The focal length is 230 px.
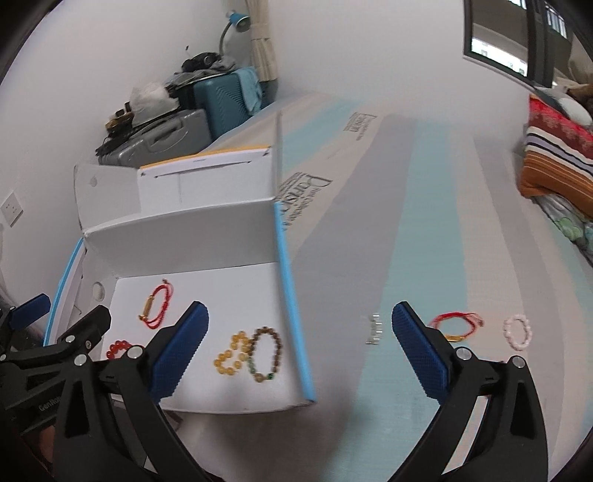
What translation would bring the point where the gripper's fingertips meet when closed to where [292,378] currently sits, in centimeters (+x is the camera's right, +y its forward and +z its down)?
(-1.3, 10.8, 12.6)

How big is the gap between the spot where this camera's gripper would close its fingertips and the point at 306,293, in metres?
0.199

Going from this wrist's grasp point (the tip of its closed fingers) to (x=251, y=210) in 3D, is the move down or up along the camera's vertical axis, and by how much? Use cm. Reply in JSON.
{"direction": "up", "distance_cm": 7.7}

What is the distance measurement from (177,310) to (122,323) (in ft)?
0.373

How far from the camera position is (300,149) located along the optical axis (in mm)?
687

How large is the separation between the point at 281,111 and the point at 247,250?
0.855 metres

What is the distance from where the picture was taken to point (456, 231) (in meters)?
0.416

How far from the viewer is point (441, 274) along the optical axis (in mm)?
336

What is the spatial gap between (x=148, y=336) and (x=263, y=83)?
127.8 cm

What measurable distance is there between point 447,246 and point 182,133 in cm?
91.5

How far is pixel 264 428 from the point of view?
0.195 metres

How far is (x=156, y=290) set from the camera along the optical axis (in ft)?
1.026

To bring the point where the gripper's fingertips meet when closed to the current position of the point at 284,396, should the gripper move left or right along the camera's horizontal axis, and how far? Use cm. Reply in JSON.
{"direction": "left", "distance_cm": 2.3}

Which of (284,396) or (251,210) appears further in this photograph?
(251,210)

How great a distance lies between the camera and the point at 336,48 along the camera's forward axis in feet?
2.663

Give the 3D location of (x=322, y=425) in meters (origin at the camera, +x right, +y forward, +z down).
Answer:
(0.022, 0.197, 0.208)

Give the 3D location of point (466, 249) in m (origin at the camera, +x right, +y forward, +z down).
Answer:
(0.331, 0.378, 0.015)

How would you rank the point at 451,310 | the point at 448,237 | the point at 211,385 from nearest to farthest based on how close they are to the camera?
the point at 211,385 < the point at 451,310 < the point at 448,237

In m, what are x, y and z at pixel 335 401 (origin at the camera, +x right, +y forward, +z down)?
(0.038, 0.218, 0.186)

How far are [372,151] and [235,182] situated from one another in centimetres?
45.9

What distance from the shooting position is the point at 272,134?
0.775 m

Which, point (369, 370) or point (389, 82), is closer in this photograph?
point (369, 370)

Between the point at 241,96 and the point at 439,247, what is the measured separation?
1.039m

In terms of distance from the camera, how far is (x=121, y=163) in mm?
520

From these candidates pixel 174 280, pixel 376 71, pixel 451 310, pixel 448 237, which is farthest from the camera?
pixel 376 71

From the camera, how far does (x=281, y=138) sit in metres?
0.749
